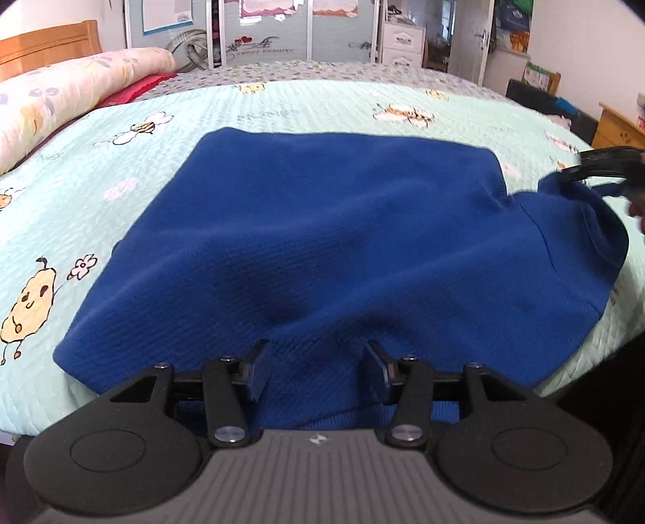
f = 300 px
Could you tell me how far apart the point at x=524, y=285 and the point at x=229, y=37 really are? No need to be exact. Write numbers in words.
Two hundred fifty-six centimetres.
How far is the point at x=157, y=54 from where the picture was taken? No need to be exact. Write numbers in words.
One hundred three centimetres.
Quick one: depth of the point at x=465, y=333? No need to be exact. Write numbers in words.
Sixteen centimetres.
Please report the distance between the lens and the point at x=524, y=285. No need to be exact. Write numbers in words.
Nineteen centimetres.
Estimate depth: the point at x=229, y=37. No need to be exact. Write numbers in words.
One hundred seventy-three centimetres.
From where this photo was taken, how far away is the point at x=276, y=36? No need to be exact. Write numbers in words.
One hundred eighty-one centimetres.
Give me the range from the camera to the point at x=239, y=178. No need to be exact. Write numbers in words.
Twenty-eight centimetres.
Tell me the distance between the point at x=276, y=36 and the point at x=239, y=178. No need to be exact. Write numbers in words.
Two hundred thirty-six centimetres.
